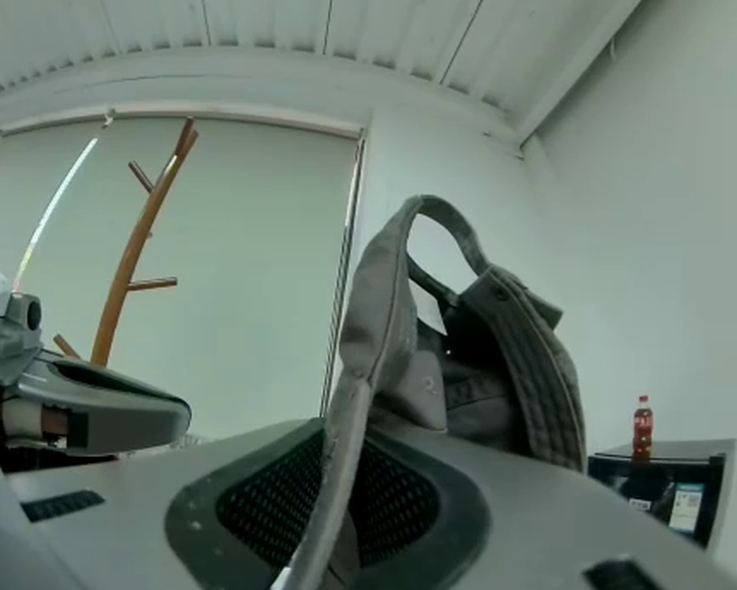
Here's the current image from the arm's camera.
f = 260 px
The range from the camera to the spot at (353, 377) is 10 centimeters.
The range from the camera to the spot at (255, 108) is 122 centimeters.
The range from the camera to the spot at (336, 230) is 118 centimeters.
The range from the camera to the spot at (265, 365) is 92 centimeters.
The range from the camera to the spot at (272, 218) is 113 centimeters.
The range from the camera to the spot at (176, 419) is 11 centimeters.
